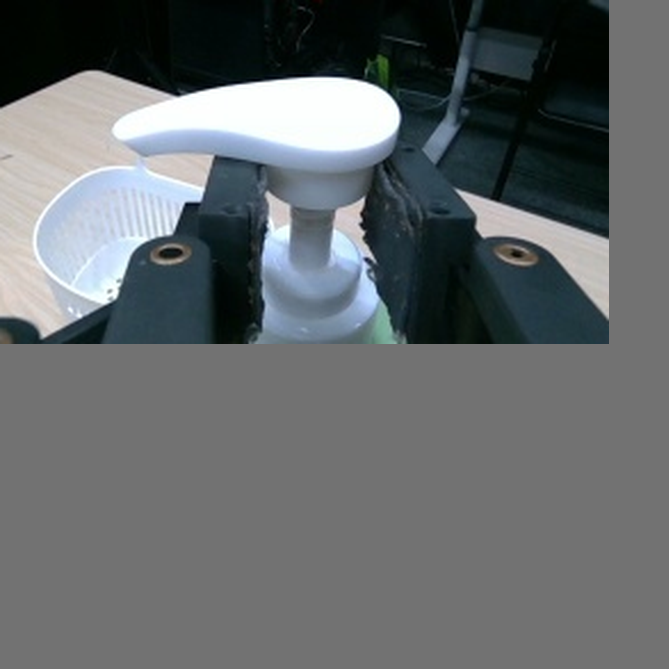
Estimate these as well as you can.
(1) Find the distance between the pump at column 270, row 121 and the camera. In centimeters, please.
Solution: Approximately 8.9 cm
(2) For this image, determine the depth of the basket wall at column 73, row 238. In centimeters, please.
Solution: Approximately 36.7 cm
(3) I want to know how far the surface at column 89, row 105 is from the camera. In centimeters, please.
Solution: Approximately 65.1 cm
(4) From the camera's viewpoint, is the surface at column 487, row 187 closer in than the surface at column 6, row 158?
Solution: No
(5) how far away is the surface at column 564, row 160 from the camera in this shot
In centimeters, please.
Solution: Approximately 172.5 cm
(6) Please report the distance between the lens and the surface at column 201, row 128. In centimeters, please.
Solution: Approximately 8.9 cm
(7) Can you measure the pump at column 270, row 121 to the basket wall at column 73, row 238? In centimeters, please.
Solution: Approximately 33.1 cm
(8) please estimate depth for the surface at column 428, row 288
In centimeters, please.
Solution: Approximately 8.0 cm
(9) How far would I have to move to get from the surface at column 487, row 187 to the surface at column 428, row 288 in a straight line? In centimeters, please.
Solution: Approximately 159.9 cm
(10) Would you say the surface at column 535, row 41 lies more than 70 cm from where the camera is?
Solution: Yes
